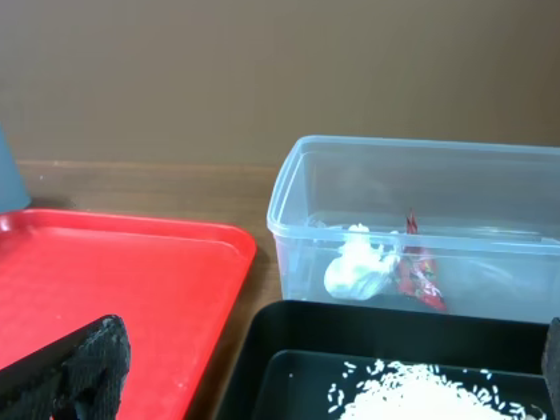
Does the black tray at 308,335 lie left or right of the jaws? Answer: left
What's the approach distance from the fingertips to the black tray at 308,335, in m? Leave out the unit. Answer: 0.172
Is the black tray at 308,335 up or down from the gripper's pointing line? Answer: down
